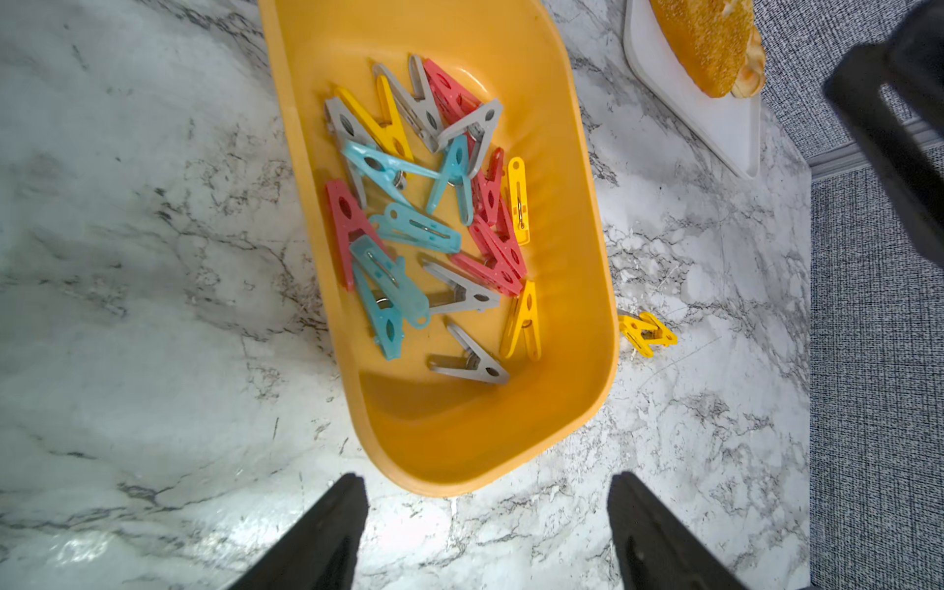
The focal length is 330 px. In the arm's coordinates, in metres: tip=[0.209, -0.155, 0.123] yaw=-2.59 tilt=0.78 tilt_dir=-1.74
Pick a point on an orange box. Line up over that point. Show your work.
Orange box: at (447, 433)
Where the gripper would land: (376, 412)
Offset right in the picture ≈ 0.037 m
Offset up in the picture ≈ -0.013 m
Picture right, in the arm's axes = (cos(yaw), sin(yaw)) = (cos(-2.59), sin(-2.59)) = (-0.852, -0.524)
Picture up, in the arm's axes = (-sin(yaw), cos(yaw)) = (0.524, -0.852)
Move = offset right × picture right + offset up × picture up = 0.037 × (-0.852, -0.524) + (-0.013) × (0.524, -0.852) = (-0.038, -0.008) m
New position = tip + move = (0.209, -0.155) + (-0.038, -0.008) = (0.171, -0.163) m
Length of the move = √((-0.038)² + (-0.008)²) = 0.039 m
Already lined up (within 0.02 m)? 0.039 ≥ 0.02, so no
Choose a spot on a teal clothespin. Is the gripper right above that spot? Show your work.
Teal clothespin: at (404, 226)
Where the gripper would land: (376, 412)
Offset right in the picture ≈ 0.008 m
Offset up in the picture ≈ 0.095 m
Picture right, in the arm's axes = (cos(yaw), sin(yaw)) = (cos(-2.59), sin(-2.59)) = (-0.852, -0.524)
Picture up, in the arm's axes = (-sin(yaw), cos(yaw)) = (0.524, -0.852)
Move = offset right × picture right + offset up × picture up = 0.008 × (-0.852, -0.524) + 0.095 × (0.524, -0.852) = (0.043, -0.085) m
New position = tip + move = (0.209, -0.155) + (0.043, -0.085) = (0.252, -0.240) m
Length of the move = √(0.043² + (-0.085)²) = 0.095 m
Lined up (within 0.02 m)? 0.095 ≥ 0.02, so no
